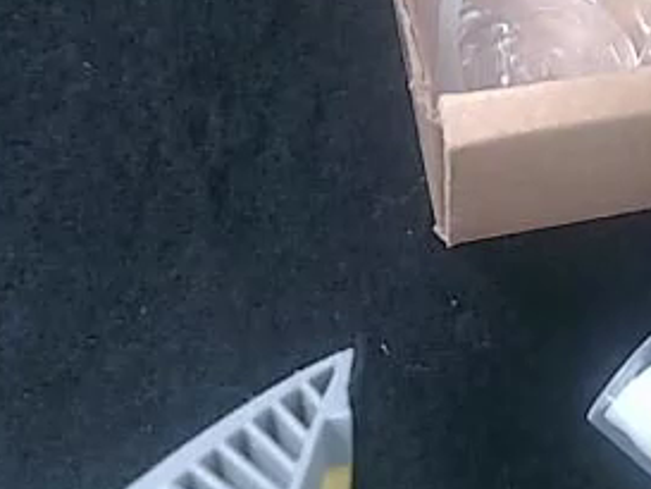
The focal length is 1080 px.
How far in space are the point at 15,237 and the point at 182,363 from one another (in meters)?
0.038

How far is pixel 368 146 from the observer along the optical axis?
197mm

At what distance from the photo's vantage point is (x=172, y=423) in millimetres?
187

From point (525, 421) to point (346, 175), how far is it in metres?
0.054

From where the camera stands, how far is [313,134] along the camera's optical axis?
0.199 m

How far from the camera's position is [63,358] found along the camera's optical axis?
192mm

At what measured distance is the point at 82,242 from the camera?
19.7 centimetres

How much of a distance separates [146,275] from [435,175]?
0.055 m

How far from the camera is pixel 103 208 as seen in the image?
19.8 centimetres

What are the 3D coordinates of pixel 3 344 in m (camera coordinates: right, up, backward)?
(-0.053, -0.017, -0.193)

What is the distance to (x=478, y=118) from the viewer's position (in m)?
0.144

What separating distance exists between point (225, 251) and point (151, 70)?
0.038m

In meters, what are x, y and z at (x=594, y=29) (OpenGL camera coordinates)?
(0.051, 0.041, -0.201)

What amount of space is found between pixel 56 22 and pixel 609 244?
0.362 ft

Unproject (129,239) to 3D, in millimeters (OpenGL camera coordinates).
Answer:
(-34, 1, -196)

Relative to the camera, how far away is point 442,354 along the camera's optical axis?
186 millimetres

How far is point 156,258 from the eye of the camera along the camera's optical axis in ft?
0.640

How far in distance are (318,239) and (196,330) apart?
2.6cm
